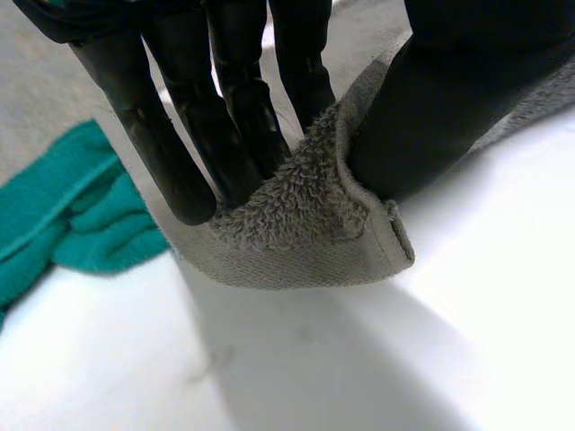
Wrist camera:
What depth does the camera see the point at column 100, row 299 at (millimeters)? 237
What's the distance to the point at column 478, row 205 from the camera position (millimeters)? 174
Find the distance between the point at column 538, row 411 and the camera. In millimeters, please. 114
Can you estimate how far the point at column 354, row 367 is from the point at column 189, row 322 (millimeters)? 95
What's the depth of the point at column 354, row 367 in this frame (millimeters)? 143
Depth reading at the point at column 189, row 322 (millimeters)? 192
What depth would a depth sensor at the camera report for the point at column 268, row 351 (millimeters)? 162
